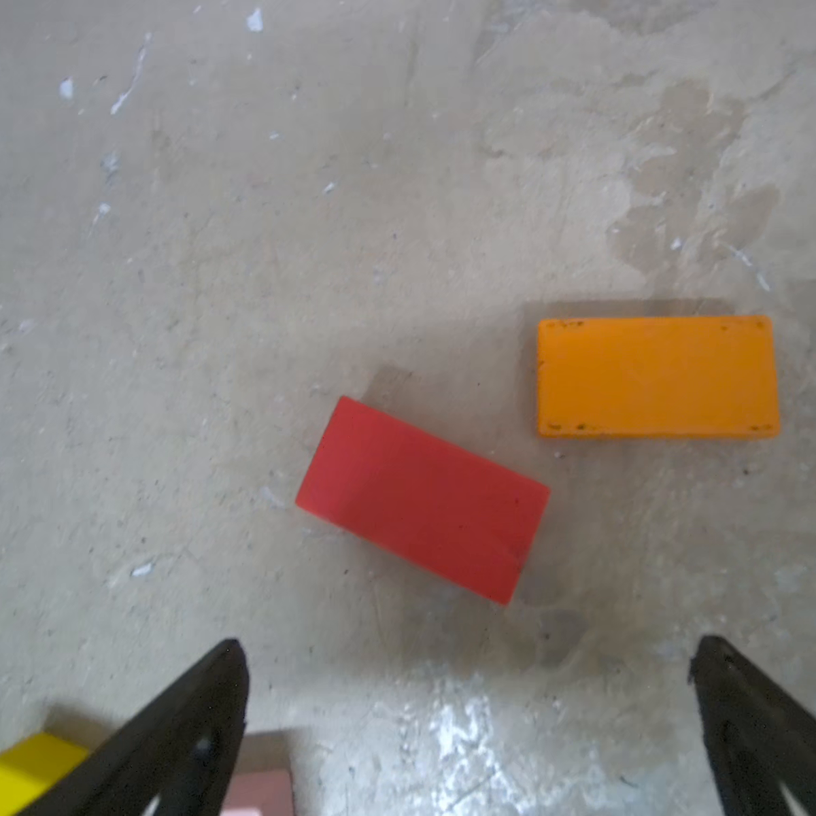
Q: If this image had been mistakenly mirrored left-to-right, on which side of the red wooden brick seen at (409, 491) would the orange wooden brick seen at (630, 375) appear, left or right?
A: left
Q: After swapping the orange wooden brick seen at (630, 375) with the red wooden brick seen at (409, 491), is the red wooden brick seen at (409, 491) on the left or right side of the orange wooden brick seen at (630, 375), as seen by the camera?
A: right
